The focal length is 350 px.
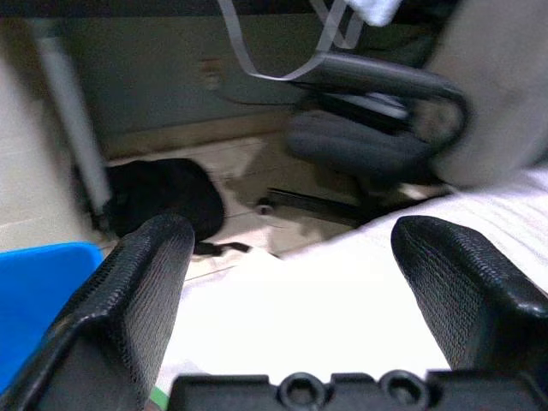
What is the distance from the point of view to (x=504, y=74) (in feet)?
1.67

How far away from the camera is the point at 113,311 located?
2.33 inches

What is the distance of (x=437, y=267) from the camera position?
79 mm

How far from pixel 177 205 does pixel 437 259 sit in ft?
3.08

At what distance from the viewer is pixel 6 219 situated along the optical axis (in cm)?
75.8

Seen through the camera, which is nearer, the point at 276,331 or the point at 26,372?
the point at 26,372

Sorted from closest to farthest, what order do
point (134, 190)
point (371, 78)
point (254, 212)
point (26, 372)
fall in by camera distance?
point (26, 372)
point (371, 78)
point (134, 190)
point (254, 212)

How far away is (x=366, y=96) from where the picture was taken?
2.815ft

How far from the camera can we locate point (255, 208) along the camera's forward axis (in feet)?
3.81

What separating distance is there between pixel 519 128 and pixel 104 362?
0.59 metres

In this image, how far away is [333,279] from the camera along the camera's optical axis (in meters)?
0.40

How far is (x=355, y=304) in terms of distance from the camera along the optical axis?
37.3cm

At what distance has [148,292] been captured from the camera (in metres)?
0.07

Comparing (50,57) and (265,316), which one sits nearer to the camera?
(265,316)

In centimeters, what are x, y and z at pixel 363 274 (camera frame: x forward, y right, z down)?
(40.8, 10.4, 8.5)

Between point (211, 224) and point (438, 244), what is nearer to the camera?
point (438, 244)

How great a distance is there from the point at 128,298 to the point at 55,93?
0.75 metres

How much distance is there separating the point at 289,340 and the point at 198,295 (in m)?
0.11

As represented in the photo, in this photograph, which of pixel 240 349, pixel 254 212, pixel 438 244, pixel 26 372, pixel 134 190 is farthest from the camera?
pixel 254 212

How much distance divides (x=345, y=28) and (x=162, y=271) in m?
0.75

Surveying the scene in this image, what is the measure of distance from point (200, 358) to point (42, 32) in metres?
0.59

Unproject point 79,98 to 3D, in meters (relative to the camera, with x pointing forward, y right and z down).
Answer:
(0.688, -0.388, -0.207)

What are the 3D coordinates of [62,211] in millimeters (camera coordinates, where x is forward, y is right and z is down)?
(808, -496, 21)
